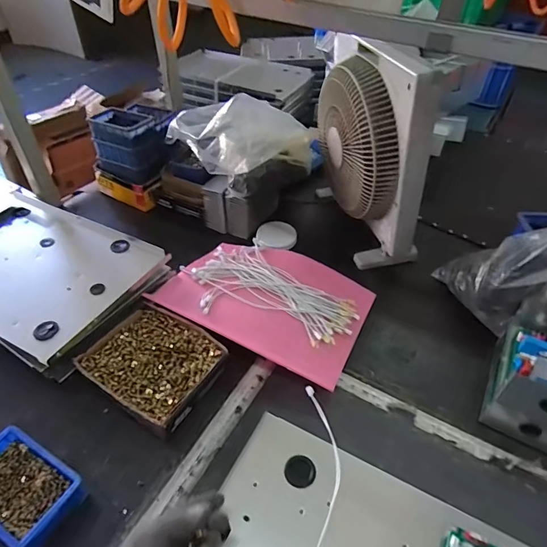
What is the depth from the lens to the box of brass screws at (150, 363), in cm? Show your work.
Edges: (114, 327), (199, 398)
True size across the line of sight ≈ 18.8 cm
Size in pixels = √((199 - 114)² + (398 - 327)²) = 111 px
Focal length ≈ 410 px
Distance = focal length · true size / size in pixels = 410 · 18.8 / 111 = 69.4 cm
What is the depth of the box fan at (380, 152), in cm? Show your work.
Edges: (392, 43), (358, 268)
True size across the line of sight ≈ 48.8 cm
Size in pixels = √((392 - 358)² + (268 - 43)²) = 228 px
Distance = focal length · true size / size in pixels = 410 · 48.8 / 228 = 87.8 cm
